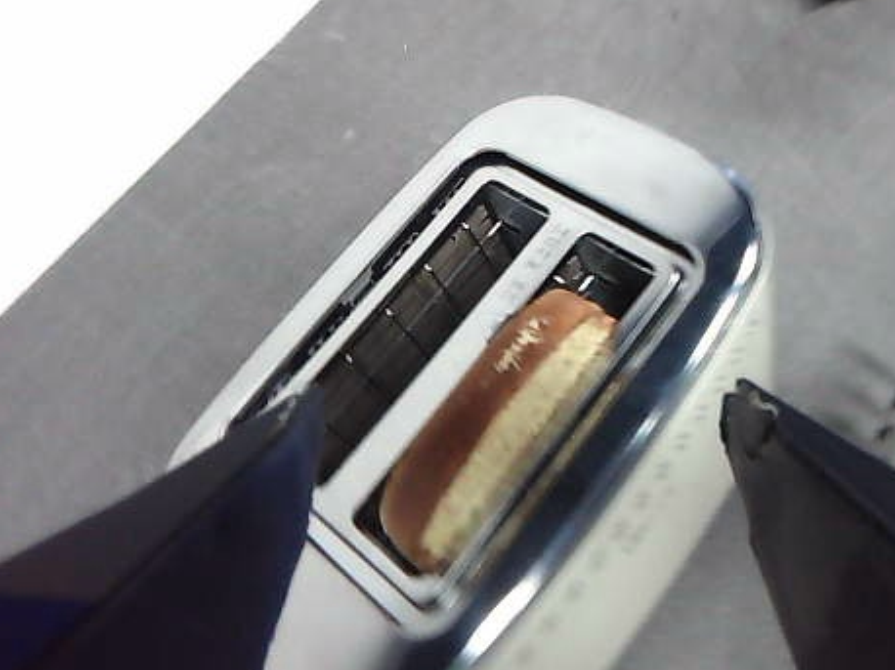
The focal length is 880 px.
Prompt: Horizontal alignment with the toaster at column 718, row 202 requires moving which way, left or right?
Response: Right.

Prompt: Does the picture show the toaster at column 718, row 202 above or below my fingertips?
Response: Above.

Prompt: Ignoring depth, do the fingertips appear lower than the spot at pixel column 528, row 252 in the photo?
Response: Yes.

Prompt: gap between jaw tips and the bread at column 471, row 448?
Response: Approx. 197 mm.

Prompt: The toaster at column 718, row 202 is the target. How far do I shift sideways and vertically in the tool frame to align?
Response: Right by 74 mm / down by 40 mm.

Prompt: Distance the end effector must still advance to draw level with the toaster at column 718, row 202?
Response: Approx. 227 mm.

